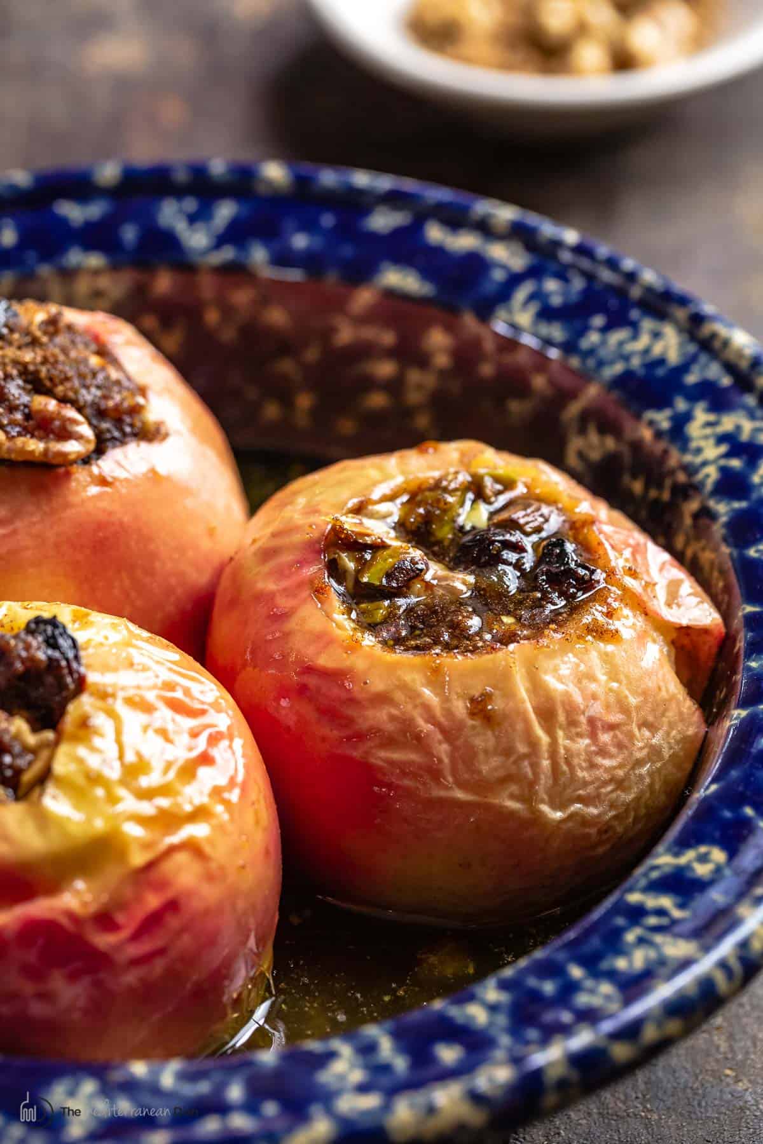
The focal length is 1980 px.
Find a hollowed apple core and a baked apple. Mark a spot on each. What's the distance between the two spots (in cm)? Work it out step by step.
Hollowed apple core: pixel (463, 565), depth ≈ 30.2 cm
Baked apple: pixel (460, 680), depth ≈ 28.5 cm
Gap across the image ≈ 1.7 cm
Depth gap = 30.2 - 28.5 = 1.7 cm
Straight-line distance = √(gap across the image² + depth gap²) = √(1.7² + 1.7²) = 2.4 cm
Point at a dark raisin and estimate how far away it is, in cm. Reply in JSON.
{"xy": [494, 549], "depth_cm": 30.1}
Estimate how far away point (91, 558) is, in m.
0.31
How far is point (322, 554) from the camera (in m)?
0.30
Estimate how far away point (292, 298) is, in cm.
38.5
